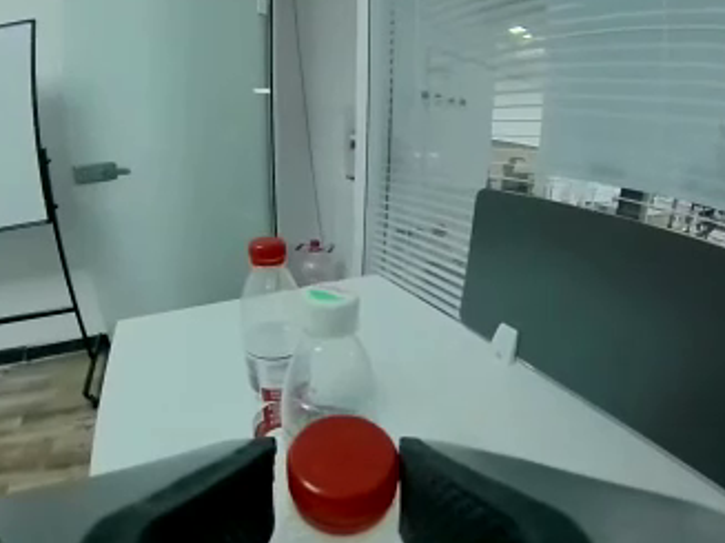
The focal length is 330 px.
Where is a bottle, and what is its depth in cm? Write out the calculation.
Pixel: (331, 375)
Edges: (291, 362), (369, 362)
Span in the image = 369 - 291 = 78 px
Physical span ≈ 4.6 cm
Depth = focal length · physical span / span in the image = 330 · 4.6 / 78 = 19.5 cm
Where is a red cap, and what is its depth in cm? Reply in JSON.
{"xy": [340, 457], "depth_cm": 10.0}
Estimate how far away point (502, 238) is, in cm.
46.8
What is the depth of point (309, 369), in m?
0.188
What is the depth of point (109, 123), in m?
1.155
